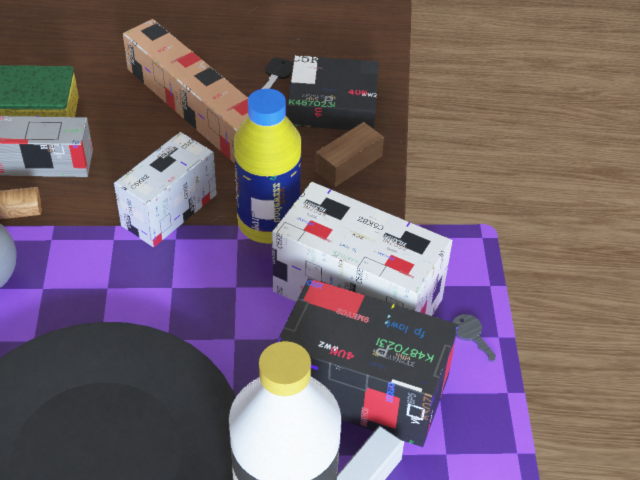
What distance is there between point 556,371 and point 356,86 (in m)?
0.962

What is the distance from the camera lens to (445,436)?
2.770 ft

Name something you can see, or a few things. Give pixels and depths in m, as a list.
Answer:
- bottle [266, 165]: 0.894 m

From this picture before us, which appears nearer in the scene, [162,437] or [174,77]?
[162,437]

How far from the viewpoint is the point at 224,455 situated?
0.811 m

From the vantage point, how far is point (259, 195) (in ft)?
3.026

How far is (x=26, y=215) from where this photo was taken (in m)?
0.973

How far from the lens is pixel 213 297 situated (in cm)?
92.7

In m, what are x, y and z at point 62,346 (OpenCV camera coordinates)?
(-0.203, 0.084, 0.872)

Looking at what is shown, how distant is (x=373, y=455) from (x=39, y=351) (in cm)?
27.5

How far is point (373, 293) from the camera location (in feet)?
2.829

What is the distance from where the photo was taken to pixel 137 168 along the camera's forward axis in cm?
94.6

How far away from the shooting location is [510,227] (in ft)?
6.846

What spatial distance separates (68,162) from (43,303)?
0.485 ft

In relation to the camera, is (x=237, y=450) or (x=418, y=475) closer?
(x=237, y=450)

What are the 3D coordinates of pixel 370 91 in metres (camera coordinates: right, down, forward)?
(0.048, -0.142, 1.061)

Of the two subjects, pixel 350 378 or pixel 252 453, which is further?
pixel 350 378

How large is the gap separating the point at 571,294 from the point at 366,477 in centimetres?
126.9
